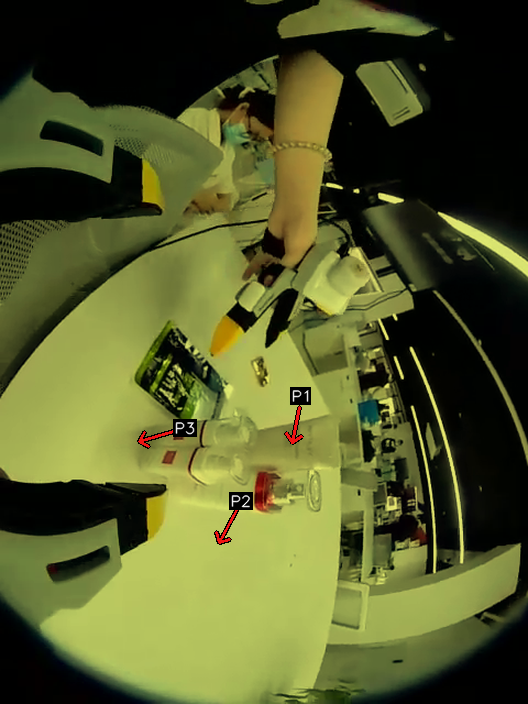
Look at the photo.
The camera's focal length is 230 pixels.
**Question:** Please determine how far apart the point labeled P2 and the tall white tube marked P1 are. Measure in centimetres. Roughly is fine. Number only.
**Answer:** 21

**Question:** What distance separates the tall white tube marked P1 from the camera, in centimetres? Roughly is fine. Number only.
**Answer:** 20

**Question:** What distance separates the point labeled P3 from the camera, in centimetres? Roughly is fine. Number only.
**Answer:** 21

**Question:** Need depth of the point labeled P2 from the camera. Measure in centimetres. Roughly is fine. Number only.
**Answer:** 24

